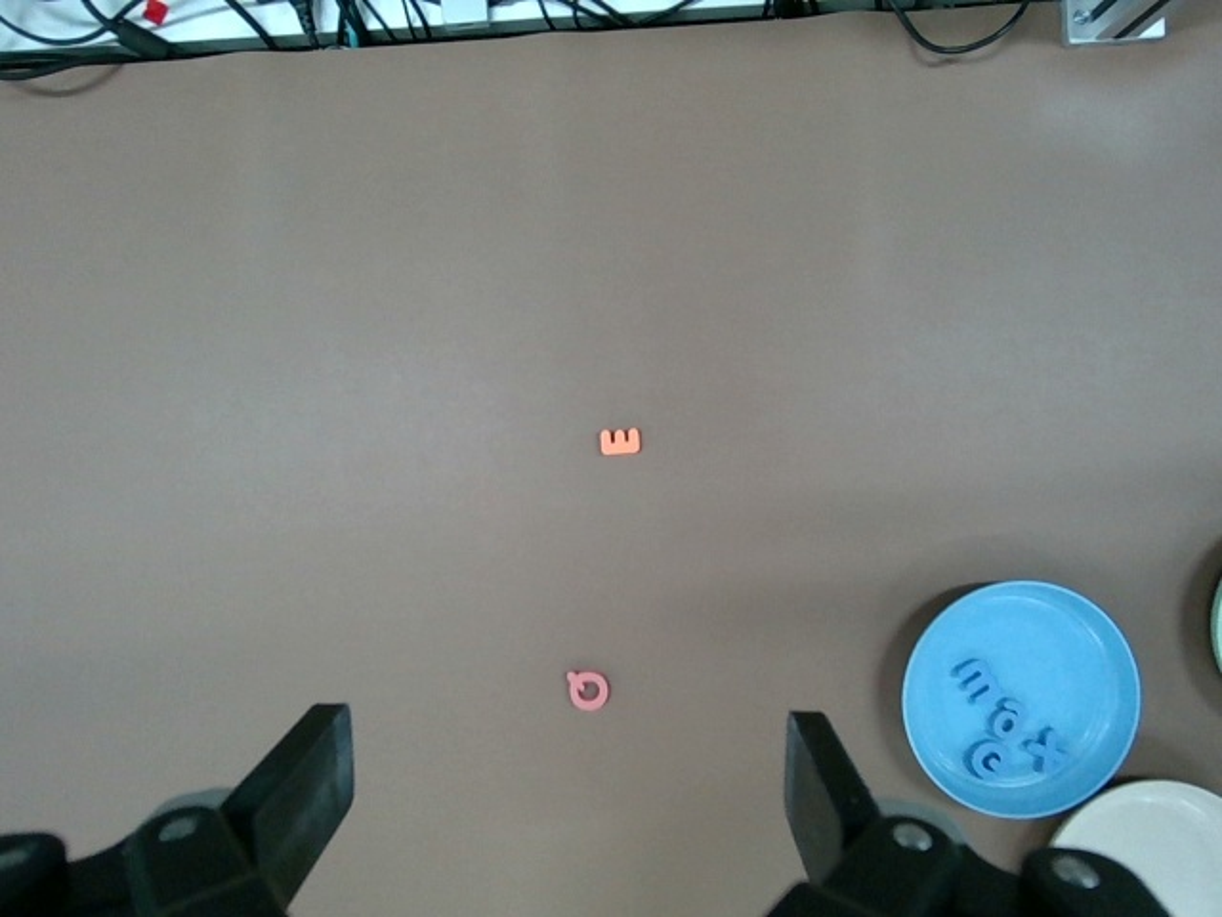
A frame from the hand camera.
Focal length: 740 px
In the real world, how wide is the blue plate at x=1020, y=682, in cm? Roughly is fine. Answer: Close to 19 cm.
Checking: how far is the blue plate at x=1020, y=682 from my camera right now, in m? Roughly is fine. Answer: Somewhere near 0.62 m.
